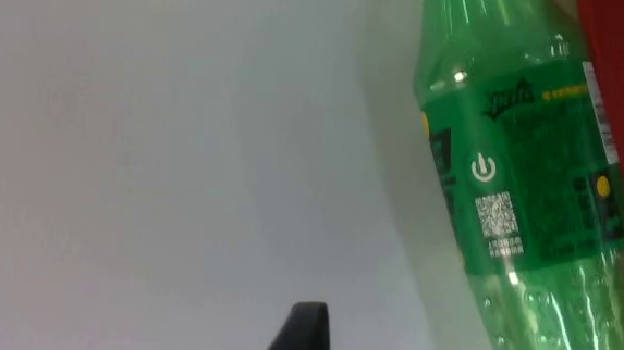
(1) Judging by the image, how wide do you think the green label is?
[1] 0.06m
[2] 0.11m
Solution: 1
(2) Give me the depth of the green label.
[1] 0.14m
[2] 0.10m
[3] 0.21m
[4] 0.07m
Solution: 3
